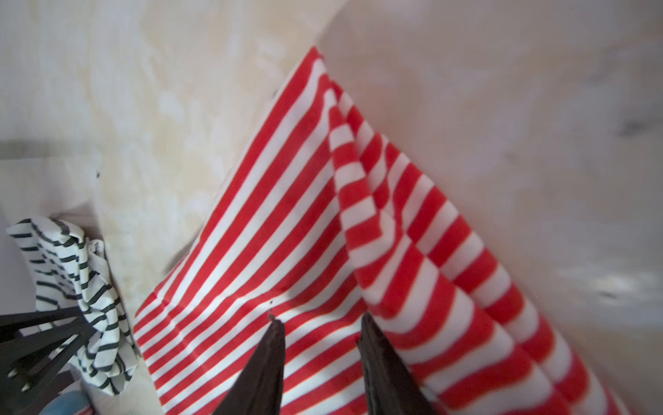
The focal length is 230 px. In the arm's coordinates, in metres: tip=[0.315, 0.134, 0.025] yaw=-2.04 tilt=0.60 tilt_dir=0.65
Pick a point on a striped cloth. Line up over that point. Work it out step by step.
Striped cloth: pixel (332, 234)
Spot straight below the gripper: (335, 312)
Error right in the picture ≈ -0.003 m
Error up in the picture ≈ 0.034 m
Picture right, in the arm's axes = (cos(yaw), sin(yaw)) = (cos(-2.04), sin(-2.04)) = (-0.452, -0.892)
Picture up, in the arm's axes = (-sin(yaw), cos(yaw)) = (0.892, -0.452)
Move = error right × picture right + error up × picture up = -0.003 × (-0.452, -0.892) + 0.034 × (0.892, -0.452) = (0.032, -0.013) m
Goal = tip + move = (0.315, 0.134) + (0.032, -0.013) = (0.347, 0.121) m
Length of the move = √(0.032² + (-0.013)²) = 0.035 m
Lined up already (within 0.02 m)? 0.035 ≥ 0.02, so no
